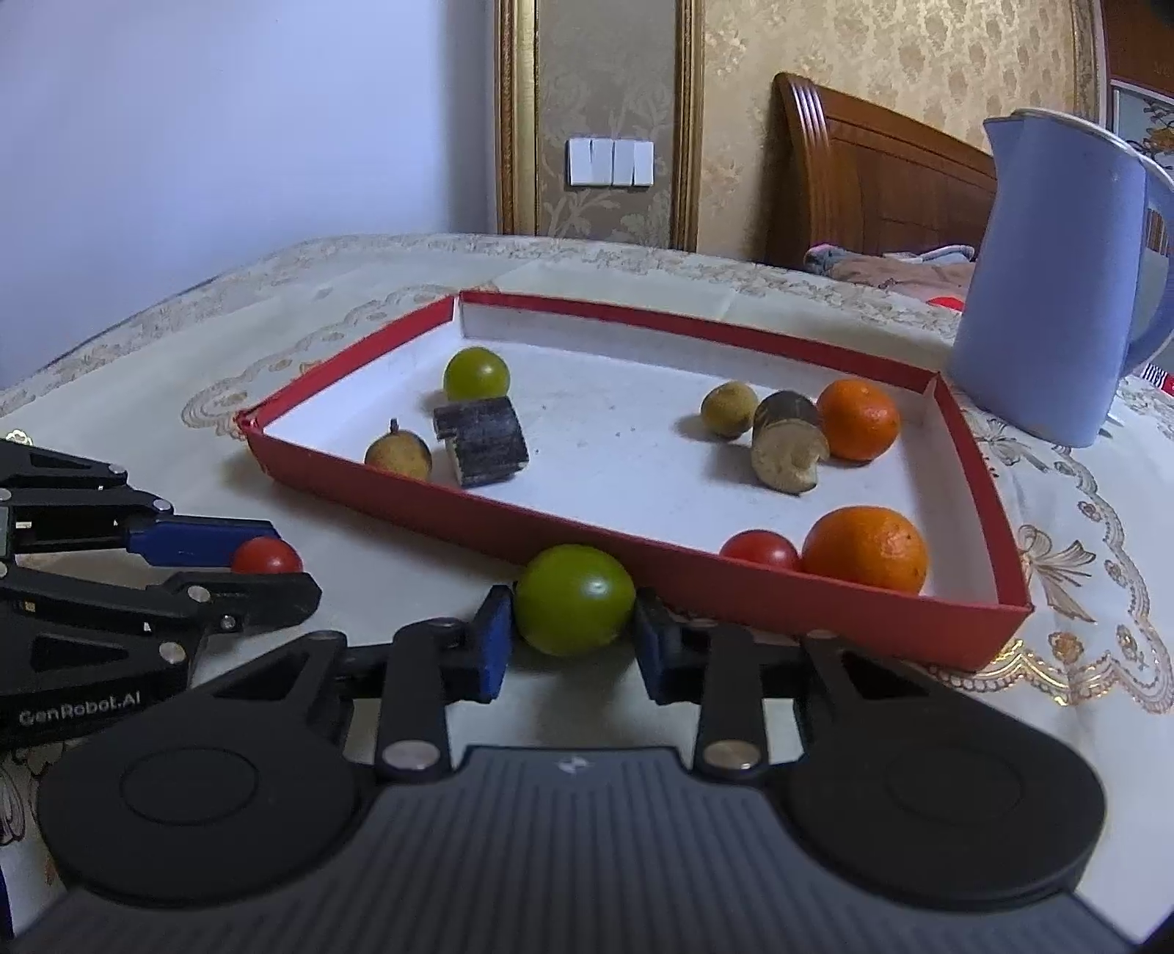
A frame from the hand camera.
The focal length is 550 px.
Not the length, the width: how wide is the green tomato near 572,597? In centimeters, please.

That'd be about 2.9 cm.

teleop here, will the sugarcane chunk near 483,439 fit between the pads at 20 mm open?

no

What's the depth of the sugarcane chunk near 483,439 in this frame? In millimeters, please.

220 mm or so.

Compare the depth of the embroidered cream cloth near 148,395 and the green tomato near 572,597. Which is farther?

the embroidered cream cloth

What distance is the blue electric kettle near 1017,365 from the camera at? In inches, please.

11.4 in, roughly.

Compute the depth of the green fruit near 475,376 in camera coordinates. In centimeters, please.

Its depth is about 27.3 cm.

